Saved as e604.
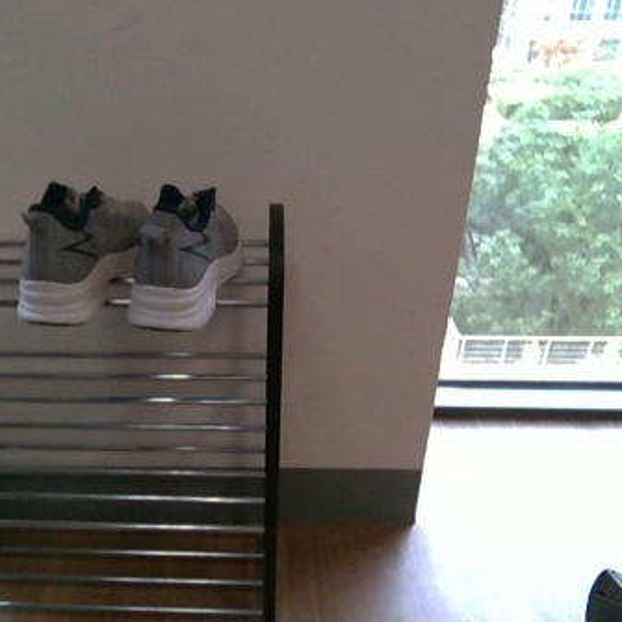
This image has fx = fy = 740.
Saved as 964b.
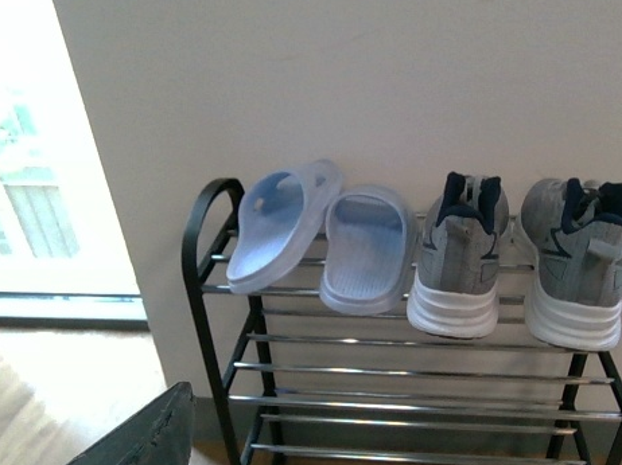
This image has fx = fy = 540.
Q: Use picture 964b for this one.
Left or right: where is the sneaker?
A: Right
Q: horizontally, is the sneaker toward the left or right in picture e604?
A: Left
